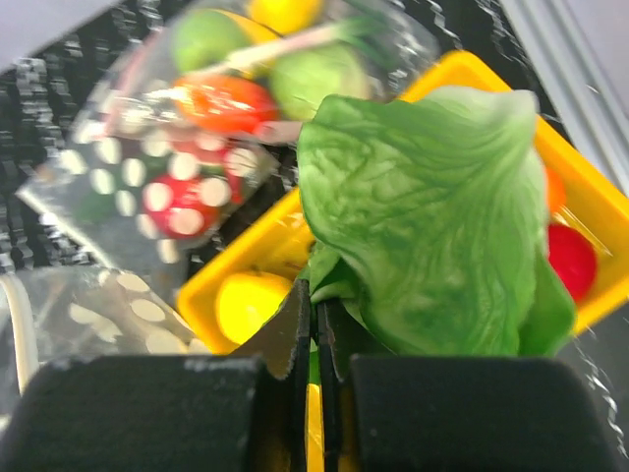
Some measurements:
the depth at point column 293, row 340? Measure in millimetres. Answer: Depth: 89 mm.
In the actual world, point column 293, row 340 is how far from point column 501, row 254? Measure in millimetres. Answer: Roughly 70 mm in a straight line.
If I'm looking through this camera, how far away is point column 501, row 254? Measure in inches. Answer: Around 4.6 in.
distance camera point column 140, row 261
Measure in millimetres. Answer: Roughly 443 mm from the viewpoint.
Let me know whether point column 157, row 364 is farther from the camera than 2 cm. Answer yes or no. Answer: Yes
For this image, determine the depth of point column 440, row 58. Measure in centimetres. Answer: I'd estimate 40.9 cm.
